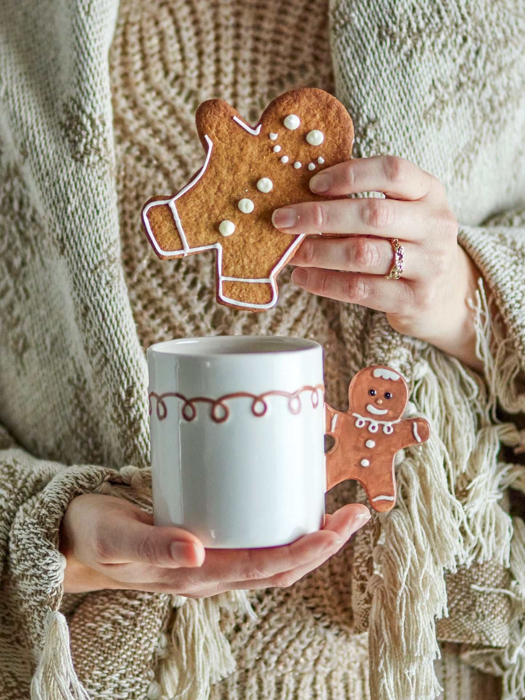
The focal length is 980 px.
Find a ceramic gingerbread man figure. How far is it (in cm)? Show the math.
Pixel: (372, 434)
Edge pixels: (372, 507), (382, 367)
Size in the image = √((382 - 372)² + (507 - 367)²) = 140 px
True size ≈ 7.2 cm
Depth = focal length × true size / size in the image = 980 × 7.2 / 140 = 50.4 cm
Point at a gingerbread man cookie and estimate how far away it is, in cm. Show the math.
Pixel: (249, 191)
Edge pixels: (215, 294), (316, 90)
Size in the image = √((316 - 215)² + (294 - 90)²) = 228 px
True size ≈ 11.3 cm
Depth = focal length × true size / size in the image = 980 × 11.3 / 228 = 48.6 cm
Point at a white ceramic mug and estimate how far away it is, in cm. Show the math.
Pixel: (238, 439)
Edge pixels: (225, 336), (253, 546)
Size in the image = √((253 - 225)² + (546 - 336)²) = 212 px
True size ≈ 9.5 cm
Depth = focal length × true size / size in the image = 980 × 9.5 / 212 = 43.9 cm
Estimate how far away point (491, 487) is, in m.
0.593
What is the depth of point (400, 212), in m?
0.489
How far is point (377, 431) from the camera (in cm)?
50.0
